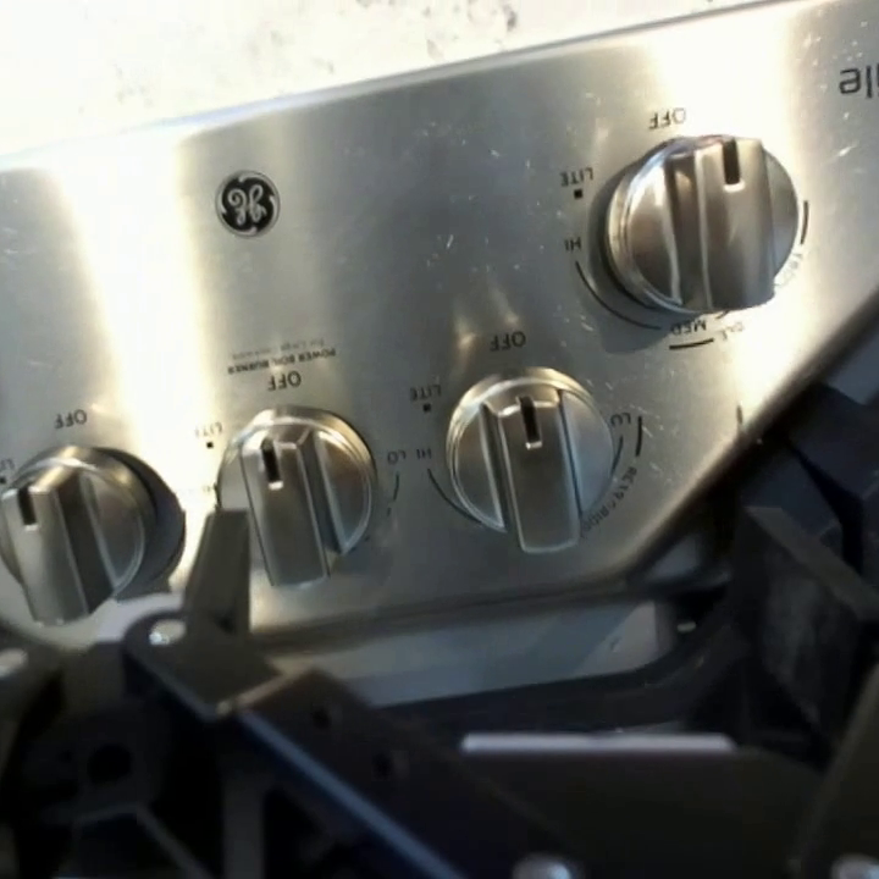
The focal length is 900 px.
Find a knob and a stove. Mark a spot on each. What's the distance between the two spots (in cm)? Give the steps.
Knob: pixel (532, 453), depth ≈ 21.5 cm
Stove: pixel (451, 313), depth ≈ 24.3 cm
Gap across the image ≈ 4.1 cm
Depth gap = 24.3 - 21.5 = 2.8 cm
Distance = √(gap across the image² + depth gap²) = √(4.1² + 2.8²) = 5.0 cm
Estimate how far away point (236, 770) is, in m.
0.095
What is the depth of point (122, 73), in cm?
23.7
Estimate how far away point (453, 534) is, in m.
0.261
